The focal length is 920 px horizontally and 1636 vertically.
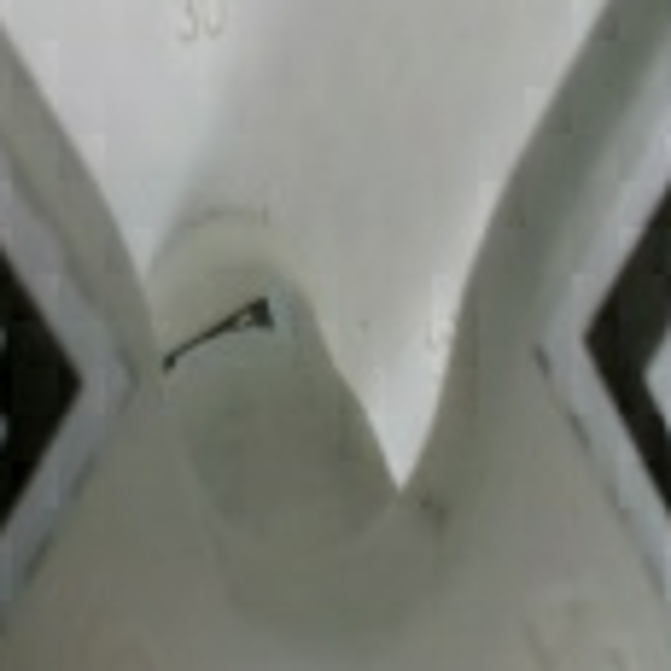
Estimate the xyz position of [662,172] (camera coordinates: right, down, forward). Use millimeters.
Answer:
(21, -6, 62)

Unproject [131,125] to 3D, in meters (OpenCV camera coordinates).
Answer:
(-0.038, -0.022, 0.172)

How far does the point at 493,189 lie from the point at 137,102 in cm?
7.0

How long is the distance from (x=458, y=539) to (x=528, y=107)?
4.99 inches

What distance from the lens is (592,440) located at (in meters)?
0.065

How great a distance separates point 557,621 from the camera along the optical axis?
68 mm

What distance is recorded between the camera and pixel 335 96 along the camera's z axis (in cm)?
17.9

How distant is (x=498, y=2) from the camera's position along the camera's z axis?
182 millimetres

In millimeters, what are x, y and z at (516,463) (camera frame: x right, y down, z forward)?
(13, 5, 66)

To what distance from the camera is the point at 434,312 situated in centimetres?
18.8

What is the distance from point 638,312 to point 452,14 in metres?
0.122

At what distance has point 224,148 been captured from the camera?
17.6 centimetres

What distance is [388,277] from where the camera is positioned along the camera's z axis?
185 millimetres

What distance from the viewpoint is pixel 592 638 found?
69mm

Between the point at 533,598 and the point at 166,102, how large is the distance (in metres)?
0.120

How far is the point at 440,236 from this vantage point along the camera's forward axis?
18.6 centimetres
